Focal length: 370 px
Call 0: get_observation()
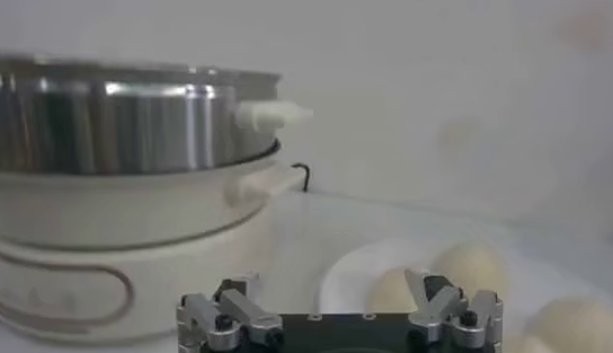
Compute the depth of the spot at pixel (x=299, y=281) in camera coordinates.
About 14.7 inches
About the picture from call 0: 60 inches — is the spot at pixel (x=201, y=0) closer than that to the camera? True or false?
True
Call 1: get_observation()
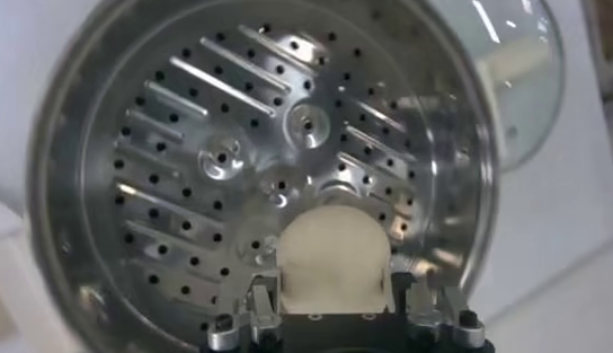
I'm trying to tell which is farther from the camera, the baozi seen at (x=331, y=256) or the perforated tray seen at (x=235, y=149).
The perforated tray
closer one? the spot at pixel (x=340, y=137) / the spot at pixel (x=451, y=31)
The spot at pixel (x=451, y=31)
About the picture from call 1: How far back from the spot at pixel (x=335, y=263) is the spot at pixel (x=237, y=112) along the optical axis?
About 2.1 inches
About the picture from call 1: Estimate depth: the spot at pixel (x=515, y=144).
About 21.6 inches
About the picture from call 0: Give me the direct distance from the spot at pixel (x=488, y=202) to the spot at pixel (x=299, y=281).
About 15.4 inches
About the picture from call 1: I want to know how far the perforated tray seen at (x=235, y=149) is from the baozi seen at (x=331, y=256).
About 4.4 inches
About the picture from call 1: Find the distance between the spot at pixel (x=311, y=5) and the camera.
About 11.6 inches
